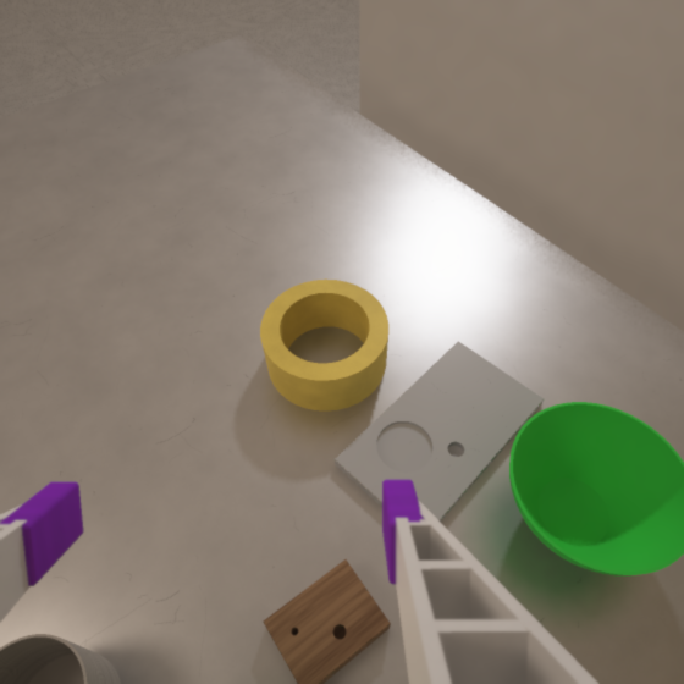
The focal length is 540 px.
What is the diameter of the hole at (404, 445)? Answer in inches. 2
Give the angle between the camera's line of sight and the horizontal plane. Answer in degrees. 53
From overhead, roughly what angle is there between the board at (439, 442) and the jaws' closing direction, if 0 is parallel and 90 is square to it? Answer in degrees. 46
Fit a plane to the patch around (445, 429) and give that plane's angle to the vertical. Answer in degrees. 90
